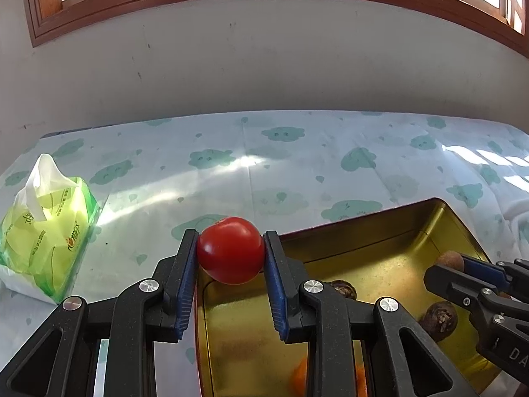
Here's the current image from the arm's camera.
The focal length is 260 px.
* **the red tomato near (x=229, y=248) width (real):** 2.8 centimetres.
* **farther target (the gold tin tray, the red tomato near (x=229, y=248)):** The gold tin tray.
